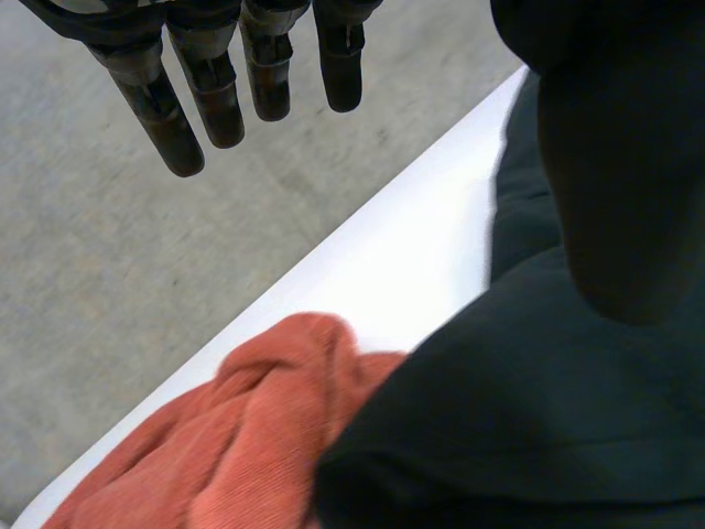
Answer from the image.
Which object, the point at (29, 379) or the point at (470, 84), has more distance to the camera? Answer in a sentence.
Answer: That would be the point at (470, 84).
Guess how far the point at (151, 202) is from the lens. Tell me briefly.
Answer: 65.1 centimetres or so.
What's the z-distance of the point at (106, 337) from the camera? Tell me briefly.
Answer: Roughly 65.7 centimetres.
